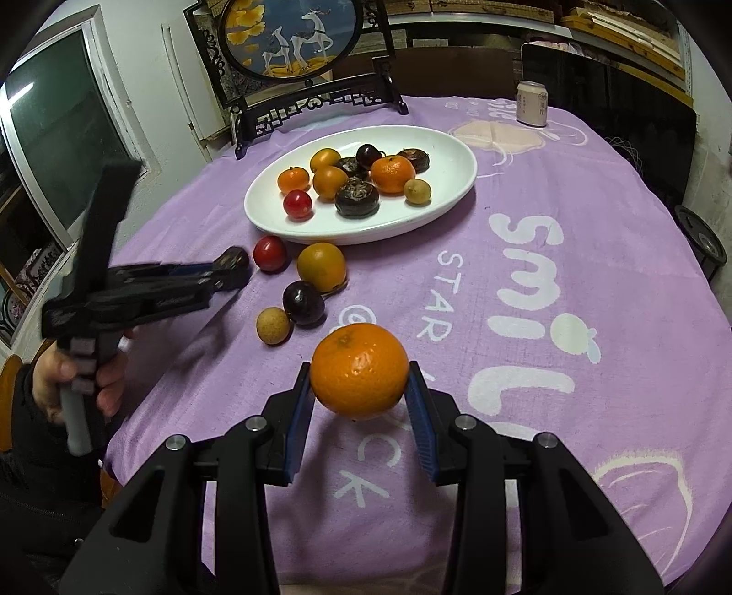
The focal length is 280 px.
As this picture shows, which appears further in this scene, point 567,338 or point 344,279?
point 344,279

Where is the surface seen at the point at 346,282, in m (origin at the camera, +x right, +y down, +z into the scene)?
(-0.012, -0.013, 0.217)

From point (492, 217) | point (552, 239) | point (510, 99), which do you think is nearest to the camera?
point (552, 239)

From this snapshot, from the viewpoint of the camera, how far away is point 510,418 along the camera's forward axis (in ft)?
0.424

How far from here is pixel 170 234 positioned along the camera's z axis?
34.9 cm

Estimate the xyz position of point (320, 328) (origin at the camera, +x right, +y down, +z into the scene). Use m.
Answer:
(-0.029, 0.021, 0.193)

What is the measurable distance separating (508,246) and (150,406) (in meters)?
0.324

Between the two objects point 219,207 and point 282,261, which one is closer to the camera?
point 282,261

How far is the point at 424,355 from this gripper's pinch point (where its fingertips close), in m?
0.052

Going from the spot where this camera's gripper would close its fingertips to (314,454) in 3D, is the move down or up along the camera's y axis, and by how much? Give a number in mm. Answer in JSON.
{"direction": "down", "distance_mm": 50}

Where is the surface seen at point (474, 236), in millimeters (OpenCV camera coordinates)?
(96, -54, 224)

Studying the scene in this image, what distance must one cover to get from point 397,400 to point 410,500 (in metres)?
0.061

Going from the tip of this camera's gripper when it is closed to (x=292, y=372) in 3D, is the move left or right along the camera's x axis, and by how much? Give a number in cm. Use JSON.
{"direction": "left", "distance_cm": 4.7}

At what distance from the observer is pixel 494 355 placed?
155mm

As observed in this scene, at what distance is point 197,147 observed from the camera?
1.165 metres

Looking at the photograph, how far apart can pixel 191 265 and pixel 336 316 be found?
5.53 inches

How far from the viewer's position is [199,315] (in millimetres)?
225

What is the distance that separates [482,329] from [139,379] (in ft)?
0.934

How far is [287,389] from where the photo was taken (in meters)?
0.168

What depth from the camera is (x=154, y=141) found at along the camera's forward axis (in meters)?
0.921

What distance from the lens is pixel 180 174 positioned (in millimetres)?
1130

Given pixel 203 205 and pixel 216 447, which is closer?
pixel 216 447

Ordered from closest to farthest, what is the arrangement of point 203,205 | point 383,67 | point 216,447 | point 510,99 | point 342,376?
point 216,447 < point 342,376 < point 203,205 < point 383,67 < point 510,99

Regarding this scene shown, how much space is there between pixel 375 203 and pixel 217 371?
0.646 feet

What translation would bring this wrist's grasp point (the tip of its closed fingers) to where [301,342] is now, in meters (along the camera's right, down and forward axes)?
(-0.043, -0.007, 0.060)

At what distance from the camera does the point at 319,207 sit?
0.284 meters

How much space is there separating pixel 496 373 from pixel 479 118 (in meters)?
0.504
